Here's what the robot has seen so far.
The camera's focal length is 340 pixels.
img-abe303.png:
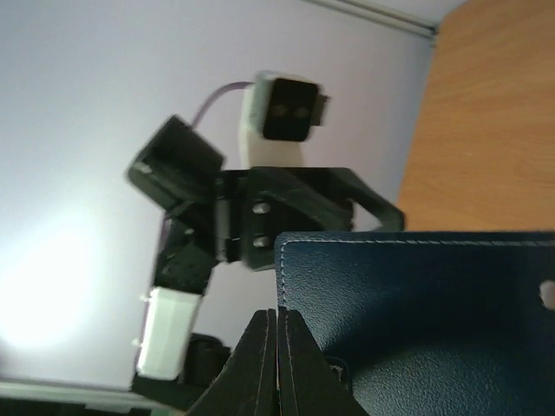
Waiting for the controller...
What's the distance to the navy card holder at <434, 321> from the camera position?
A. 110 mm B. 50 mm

A.

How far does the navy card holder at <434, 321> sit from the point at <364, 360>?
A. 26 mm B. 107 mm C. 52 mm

A.

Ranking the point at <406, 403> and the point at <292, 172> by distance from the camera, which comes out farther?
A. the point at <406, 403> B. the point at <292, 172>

B.

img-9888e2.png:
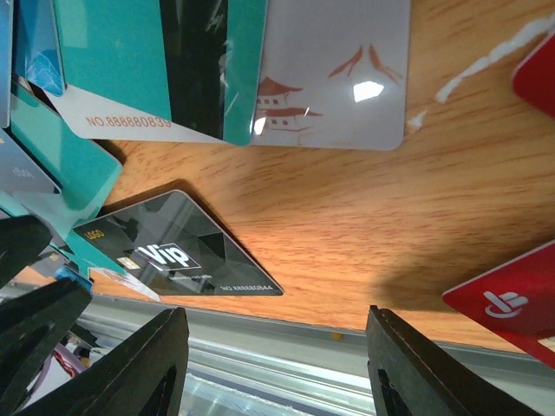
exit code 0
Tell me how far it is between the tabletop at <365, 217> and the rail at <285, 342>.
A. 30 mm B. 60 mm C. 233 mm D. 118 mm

D.

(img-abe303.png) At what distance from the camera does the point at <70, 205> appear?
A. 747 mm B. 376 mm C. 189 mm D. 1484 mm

A.

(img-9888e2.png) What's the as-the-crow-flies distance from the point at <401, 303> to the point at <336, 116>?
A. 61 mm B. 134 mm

A.

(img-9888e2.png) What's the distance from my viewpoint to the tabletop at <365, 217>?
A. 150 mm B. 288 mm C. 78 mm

C.

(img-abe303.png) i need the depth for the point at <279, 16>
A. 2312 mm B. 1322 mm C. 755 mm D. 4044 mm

C.

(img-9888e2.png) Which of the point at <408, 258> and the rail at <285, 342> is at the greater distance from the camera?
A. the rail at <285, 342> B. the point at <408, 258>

A.

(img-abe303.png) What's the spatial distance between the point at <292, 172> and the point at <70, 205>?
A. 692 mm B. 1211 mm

A.

